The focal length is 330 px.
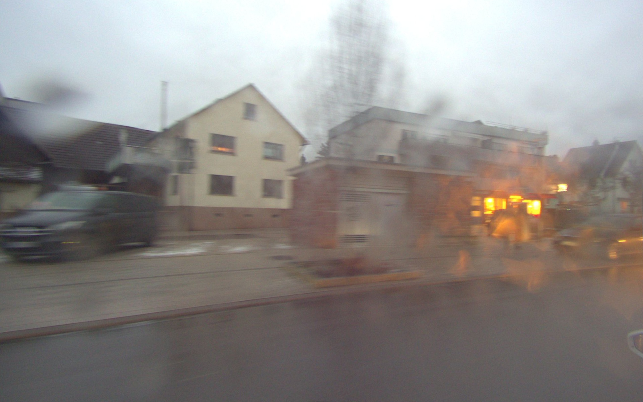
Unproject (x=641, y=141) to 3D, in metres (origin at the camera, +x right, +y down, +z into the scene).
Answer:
(13.32, -2.49, 13.83)

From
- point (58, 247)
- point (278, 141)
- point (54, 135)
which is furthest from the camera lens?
point (54, 135)

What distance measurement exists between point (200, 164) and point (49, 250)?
1407cm

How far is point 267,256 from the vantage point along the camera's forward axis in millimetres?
9034

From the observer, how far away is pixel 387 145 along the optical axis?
30744 millimetres

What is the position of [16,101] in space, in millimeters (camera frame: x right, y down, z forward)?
(-31423, -10032, 33733)

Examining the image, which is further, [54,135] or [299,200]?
[54,135]

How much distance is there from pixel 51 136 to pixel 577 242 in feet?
128

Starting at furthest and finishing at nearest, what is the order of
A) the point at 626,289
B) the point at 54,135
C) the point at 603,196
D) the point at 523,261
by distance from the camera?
1. the point at 603,196
2. the point at 54,135
3. the point at 523,261
4. the point at 626,289

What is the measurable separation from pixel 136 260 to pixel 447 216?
10999 millimetres

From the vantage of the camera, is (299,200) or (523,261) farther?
(299,200)

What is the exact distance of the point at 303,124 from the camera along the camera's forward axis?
323 inches

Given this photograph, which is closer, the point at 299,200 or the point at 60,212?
the point at 60,212

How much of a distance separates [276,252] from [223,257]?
65.2 inches

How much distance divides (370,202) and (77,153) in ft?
102

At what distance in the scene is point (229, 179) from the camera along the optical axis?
23.0 meters

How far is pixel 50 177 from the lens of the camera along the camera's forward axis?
2899 centimetres

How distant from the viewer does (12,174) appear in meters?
19.2

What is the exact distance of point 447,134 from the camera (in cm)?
3359

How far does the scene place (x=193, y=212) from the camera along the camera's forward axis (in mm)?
21446

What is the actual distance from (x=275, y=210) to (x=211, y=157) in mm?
5906

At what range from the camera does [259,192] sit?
24192 millimetres

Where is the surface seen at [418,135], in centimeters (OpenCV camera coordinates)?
(915, -630, 3206)
